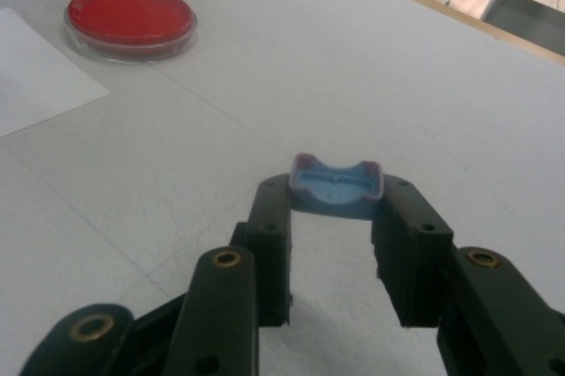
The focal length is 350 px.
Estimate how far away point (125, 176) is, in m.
0.16
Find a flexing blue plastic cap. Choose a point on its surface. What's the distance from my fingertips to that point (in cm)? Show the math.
Where the fingertips would meet: at (329, 203), depth ~ 11.2 cm
Flexing blue plastic cap: at (333, 191), depth ~ 8.4 cm
Ahead = object depth - fingertip depth = 8.4 - 11.2 = -2.8 cm
Right of the fingertips ~ -0.1 cm
Down from the fingertips ~ -0.5 cm
Distance = sqrt(ahead**2 + right**2 + down**2) = sqrt((-2.8)**2 + (-0.1)**2 + (-0.5)**2) = 2.8 cm
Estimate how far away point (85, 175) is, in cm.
15.6
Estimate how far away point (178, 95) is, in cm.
20.4
